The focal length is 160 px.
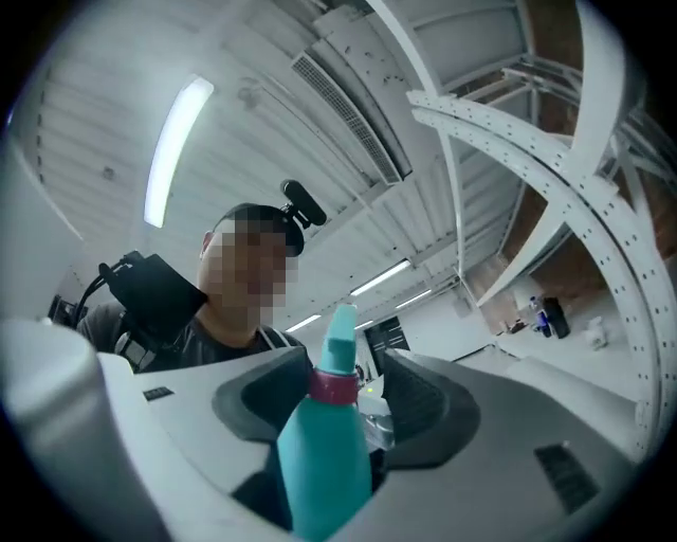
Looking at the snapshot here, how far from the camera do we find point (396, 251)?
2939 mm

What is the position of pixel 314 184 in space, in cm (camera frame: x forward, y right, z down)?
(150.5, -28.9, -89.3)

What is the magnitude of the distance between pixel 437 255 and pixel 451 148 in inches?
147.06

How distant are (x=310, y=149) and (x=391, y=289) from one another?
4.071m

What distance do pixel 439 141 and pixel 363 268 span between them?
2381mm

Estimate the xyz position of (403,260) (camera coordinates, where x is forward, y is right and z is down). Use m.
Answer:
(2.519, 0.996, -0.177)

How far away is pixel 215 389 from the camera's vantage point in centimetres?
4.0

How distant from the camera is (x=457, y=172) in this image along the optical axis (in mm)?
508

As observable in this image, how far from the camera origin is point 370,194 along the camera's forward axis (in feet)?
5.458

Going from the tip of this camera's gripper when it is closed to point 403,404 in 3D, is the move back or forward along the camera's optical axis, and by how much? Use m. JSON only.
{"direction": "back", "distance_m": 0.043}

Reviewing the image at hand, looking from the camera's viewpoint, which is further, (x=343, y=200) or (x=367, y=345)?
(x=367, y=345)

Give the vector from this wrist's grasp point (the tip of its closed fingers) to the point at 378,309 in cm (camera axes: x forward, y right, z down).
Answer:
(532.4, 124.3, 127.6)

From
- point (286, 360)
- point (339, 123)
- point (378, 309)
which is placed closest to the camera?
point (286, 360)

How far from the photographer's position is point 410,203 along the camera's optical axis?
6.679ft

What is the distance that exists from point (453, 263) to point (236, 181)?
211.99 inches

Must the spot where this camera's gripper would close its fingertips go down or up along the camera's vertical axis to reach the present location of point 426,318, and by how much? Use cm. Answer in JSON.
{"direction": "down", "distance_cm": 174.2}

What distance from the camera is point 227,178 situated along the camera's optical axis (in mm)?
1155

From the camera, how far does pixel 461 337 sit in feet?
15.514

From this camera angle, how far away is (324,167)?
4.544ft

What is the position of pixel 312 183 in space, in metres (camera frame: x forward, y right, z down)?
(1.490, -0.308, -0.898)

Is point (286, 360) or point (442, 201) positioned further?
point (442, 201)

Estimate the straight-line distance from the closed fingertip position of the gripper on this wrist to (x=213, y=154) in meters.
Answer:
1.716

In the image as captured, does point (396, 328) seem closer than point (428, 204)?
No

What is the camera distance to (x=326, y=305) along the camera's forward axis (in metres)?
4.099

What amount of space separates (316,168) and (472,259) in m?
1.898

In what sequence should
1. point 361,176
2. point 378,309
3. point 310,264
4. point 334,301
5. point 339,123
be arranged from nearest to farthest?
point 339,123
point 361,176
point 310,264
point 334,301
point 378,309

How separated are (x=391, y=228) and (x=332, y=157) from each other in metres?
1.406
